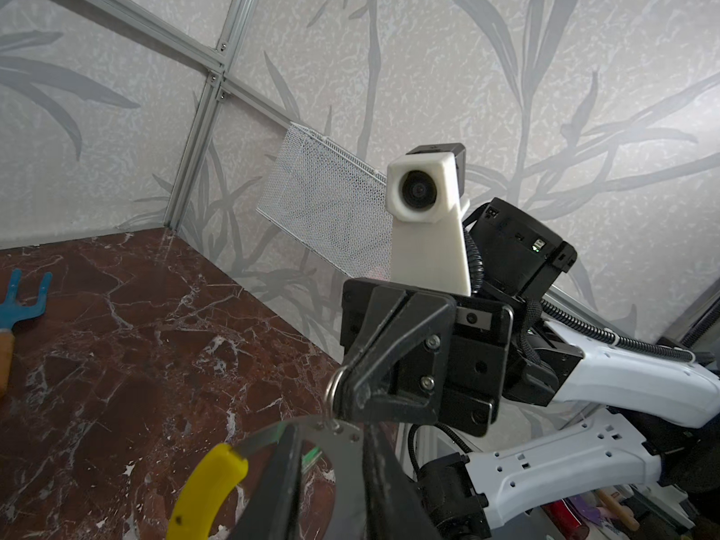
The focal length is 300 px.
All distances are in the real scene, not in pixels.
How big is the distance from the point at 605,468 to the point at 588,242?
1.233 ft

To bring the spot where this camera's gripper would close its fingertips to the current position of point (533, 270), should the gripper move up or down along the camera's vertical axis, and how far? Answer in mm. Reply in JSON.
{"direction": "up", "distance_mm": 50}

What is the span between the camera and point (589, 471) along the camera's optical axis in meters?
0.36

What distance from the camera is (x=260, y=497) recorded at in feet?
0.21

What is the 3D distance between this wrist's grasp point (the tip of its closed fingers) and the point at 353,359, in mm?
41

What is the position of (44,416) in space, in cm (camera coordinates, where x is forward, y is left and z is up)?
(30.9, 35.5, -15.4)

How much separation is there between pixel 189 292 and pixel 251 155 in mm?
332

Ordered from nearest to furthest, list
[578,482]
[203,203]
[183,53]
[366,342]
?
[366,342] < [578,482] < [183,53] < [203,203]

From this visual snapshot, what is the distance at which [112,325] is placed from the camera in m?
0.44

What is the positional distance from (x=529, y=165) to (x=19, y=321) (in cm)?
83.3

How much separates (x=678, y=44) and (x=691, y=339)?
17.30 inches

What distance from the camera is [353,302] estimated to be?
0.20m

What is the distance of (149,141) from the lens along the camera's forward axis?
2.019 feet

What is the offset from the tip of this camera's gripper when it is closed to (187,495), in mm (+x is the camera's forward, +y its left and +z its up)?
(21, 59, -33)

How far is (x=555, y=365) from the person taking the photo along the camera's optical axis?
27.3cm

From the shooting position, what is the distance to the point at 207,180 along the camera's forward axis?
74.4cm

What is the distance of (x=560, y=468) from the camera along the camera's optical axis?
0.37 metres

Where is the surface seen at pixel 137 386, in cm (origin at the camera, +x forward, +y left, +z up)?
(39.3, 30.9, -15.0)

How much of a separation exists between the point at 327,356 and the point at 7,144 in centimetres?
64.5

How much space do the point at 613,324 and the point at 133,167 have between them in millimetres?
1009

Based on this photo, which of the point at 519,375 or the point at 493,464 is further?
the point at 493,464

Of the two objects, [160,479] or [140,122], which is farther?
[140,122]

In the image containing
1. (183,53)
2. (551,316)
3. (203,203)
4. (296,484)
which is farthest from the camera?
(203,203)

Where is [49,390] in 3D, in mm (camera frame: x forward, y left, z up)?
(330, 373, -135)

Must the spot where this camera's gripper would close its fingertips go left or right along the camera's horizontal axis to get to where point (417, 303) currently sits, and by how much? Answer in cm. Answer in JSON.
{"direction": "right", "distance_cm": 3.9}

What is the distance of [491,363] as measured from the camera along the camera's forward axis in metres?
0.17

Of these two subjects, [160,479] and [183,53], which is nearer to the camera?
[160,479]
